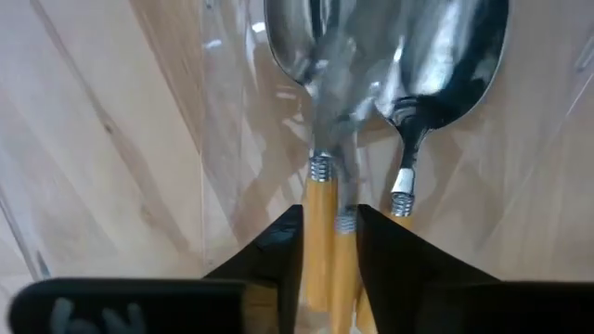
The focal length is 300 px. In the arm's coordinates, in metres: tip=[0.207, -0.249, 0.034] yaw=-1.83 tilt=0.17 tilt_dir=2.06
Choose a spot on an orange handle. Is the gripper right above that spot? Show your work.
Orange handle: pixel (320, 190)
Going straight down, the gripper lands at: (330, 184)
Offset right in the picture ~ -0.004 m
Offset up in the picture ~ -0.003 m
Picture right, in the arm's axes = (cos(yaw), sin(yaw)) = (cos(-1.83), sin(-1.83)) = (-0.256, -0.967)
Picture up, in the arm's axes = (-sin(yaw), cos(yaw)) = (0.967, -0.256)
Move = offset right * picture right + offset up * picture up = -0.004 * (-0.256, -0.967) + (-0.003) * (0.967, -0.256) = (-0.002, 0.005) m
Goal = tip + move = (0.207, -0.249) + (-0.002, 0.005) = (0.205, -0.244) m
Distance to move = sqrt((-0.002)**2 + 0.005**2) = 0.005 m
Lined up (within 0.02 m)? 0.005 < 0.02, so yes
